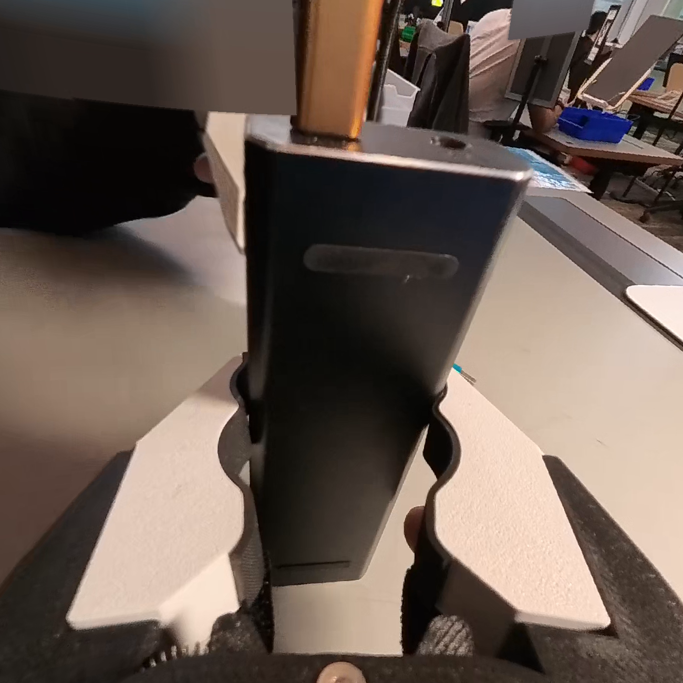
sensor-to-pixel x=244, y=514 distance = 7.4 cm
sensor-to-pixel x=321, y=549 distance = 13.6 cm
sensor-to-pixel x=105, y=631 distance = 5.5 cm
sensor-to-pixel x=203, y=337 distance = 29.3 cm
